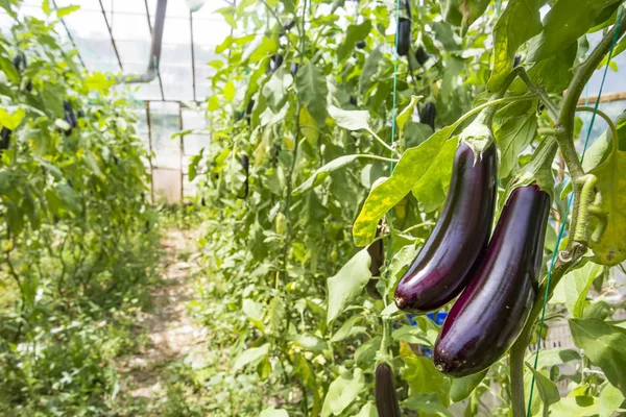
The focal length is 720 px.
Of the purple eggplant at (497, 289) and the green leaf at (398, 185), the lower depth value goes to the purple eggplant.
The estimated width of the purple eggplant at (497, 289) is 2 inches.
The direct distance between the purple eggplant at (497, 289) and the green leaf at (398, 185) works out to 6 inches.
